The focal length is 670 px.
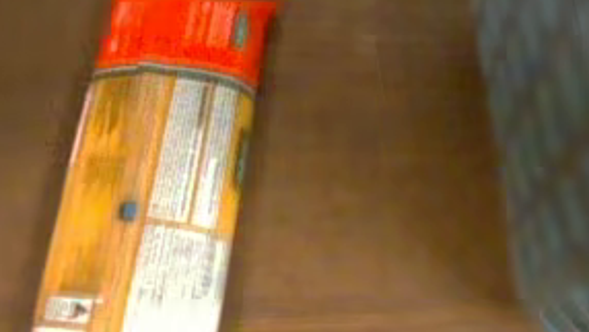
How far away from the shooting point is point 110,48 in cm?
34.8

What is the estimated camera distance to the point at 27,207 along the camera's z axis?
1.119 ft

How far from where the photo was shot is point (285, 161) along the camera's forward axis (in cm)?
35.4

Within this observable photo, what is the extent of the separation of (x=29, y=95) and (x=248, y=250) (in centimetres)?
15.4

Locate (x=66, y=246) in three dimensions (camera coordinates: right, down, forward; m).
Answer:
(-0.107, 0.038, 0.308)

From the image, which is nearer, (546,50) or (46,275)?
(546,50)

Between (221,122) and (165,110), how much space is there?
2.8 cm

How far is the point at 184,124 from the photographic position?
1.061 feet

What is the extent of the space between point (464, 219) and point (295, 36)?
138 mm

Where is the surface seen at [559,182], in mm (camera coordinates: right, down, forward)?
(89, 5, 233)

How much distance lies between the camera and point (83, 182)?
1.051 ft

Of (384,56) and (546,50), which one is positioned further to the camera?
(384,56)

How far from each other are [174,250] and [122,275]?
0.025 metres

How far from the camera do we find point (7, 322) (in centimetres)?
31.7

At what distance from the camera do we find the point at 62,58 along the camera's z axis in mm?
377

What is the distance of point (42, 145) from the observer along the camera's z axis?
355mm

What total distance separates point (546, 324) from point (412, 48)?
6.38 inches

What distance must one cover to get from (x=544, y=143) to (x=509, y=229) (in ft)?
0.328

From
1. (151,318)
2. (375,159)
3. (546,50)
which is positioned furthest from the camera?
(375,159)

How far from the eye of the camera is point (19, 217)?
1.112 feet

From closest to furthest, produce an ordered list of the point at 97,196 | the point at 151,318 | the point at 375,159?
1. the point at 151,318
2. the point at 97,196
3. the point at 375,159

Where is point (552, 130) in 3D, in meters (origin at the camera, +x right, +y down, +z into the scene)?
(0.086, -0.012, 0.229)

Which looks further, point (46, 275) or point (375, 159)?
point (375, 159)
